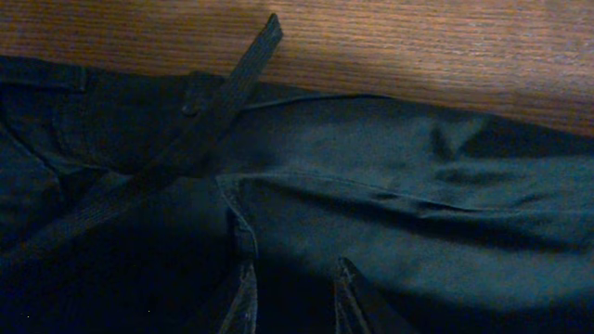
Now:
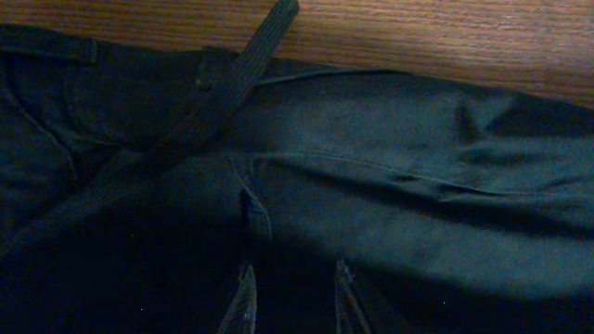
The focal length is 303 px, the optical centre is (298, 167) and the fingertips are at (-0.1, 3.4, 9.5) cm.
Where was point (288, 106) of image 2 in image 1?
[271, 130]
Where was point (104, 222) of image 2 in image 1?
[89, 244]
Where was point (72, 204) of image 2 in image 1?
[61, 225]
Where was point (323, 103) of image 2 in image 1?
[305, 126]
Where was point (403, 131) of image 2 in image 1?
[381, 152]
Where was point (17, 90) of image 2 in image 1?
[5, 118]
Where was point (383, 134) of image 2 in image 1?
[363, 155]
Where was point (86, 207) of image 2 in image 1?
[76, 227]
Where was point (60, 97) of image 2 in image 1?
[49, 124]
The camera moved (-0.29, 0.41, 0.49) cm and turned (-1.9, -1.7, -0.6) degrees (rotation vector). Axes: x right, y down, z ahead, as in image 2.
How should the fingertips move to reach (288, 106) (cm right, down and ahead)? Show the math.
Match in image 1: (271, 130)
Lens distortion: small
Without the rotation = (271, 130) rotated by (1.9, 1.7, 0.6) degrees = (280, 120)
Disparity in y = 120 - 106 = 14 px
Pixels from centre = 120 - 167 = -47 px
Depth = (focal length × move down - pixels from centre × move ahead) / disparity = (303 × 0.41 - (-47) × 0.49) / 14 = (124.23 - (-23.03)) / 14 = 147.26 / 14 = 10.5 cm
Right of the camera = (x - centre x) × depth / focal length = (288 - 298) × 10.5 / 303 = -0.3 cm
Down from the camera = (y - centre y) × depth / focal length = (106 - 167) × 10.5 / 303 = -2.1 cm
Offset = (right, down, depth) - fingertips = (-0.3, -2.1, 10.5) - (-0.1, 3.4, 9.5) = (-0.2, -5.5, 1.0) cm
Would closing now pinch that exact spot? no
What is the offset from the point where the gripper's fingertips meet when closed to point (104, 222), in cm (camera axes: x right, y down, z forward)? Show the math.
Match in image 1: (89, 244)
Lens distortion: small
Without the rotation = (89, 244) rotated by (1.9, 1.7, 0.6) degrees = (103, 230)
Disparity in y = 230 - 222 = 8 px, too small to triangulate
Depth by eye ≈ 14.1 cm
Right of the camera = (x - centre x) × depth / focal length = (104 - 298) × 14.1 / 303 = -9.0 cm
Down from the camera = (y - centre y) × depth / focal length = (222 - 167) × 14.1 / 303 = 2.6 cm
Offset = (right, down, depth) - fingertips = (-9.0, 2.6, 14.1) - (-0.1, 3.4, 9.5) = (-8.9, -0.8, 4.6) cm
Would closing now pinch that exact spot? no
